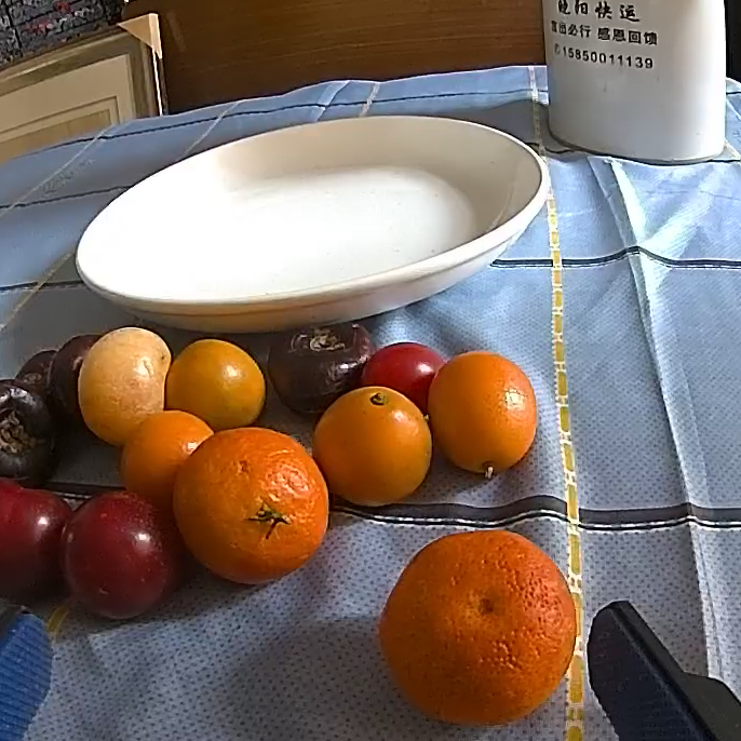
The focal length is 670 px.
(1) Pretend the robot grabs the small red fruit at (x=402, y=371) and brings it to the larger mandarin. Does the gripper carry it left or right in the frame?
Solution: Left.
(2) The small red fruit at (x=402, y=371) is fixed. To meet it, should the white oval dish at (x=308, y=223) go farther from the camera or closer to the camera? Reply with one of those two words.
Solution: Closer.
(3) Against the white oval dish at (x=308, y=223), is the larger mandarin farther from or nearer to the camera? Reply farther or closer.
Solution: Closer.
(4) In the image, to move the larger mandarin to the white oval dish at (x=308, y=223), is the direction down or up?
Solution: Up.
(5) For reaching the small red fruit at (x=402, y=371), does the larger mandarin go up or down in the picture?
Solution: Up.
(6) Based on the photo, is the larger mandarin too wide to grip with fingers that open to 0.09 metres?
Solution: No.
